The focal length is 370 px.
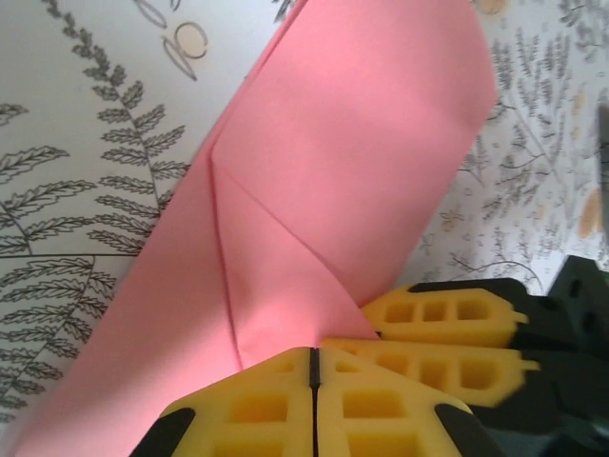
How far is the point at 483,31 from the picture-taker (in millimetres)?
146

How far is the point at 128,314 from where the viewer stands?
8.9cm

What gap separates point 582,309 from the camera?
0.112 m

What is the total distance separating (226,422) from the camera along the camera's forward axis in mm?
60

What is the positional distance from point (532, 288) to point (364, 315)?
0.178 metres

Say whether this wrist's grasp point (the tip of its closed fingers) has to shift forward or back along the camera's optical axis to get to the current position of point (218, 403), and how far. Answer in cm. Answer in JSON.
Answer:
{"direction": "back", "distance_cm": 2.8}

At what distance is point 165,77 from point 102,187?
0.091 feet

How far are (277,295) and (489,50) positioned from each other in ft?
0.433

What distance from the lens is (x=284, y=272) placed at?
113 millimetres

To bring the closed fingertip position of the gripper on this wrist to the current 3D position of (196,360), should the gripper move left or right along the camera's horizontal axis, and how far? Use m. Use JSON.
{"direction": "left", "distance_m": 0.033}

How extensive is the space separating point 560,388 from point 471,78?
0.383ft

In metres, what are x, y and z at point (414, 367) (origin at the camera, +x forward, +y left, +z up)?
(0.105, -0.030, -0.039)

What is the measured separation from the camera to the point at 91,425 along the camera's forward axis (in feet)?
0.296

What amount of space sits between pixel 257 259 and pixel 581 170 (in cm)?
25.2

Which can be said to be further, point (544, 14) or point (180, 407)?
point (544, 14)

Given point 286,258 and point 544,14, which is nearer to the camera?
point 286,258

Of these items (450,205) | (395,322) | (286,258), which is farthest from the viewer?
(450,205)

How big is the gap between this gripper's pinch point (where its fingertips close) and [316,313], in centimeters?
3.0

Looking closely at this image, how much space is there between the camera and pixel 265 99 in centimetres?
9.8

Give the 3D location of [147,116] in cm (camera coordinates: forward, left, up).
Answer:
(8.2, 3.6, 2.5)

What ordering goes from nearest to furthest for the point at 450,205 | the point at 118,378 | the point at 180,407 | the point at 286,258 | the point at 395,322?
the point at 180,407
the point at 118,378
the point at 286,258
the point at 395,322
the point at 450,205

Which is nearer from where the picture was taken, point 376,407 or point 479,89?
point 376,407

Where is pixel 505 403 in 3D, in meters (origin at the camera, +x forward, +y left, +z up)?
(0.089, -0.048, -0.042)

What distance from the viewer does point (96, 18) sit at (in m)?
0.072

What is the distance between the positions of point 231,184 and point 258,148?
1.2 centimetres

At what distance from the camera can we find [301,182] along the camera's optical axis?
0.111m

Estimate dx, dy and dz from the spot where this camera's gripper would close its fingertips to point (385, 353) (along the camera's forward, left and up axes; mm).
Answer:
(18, -22, -3)
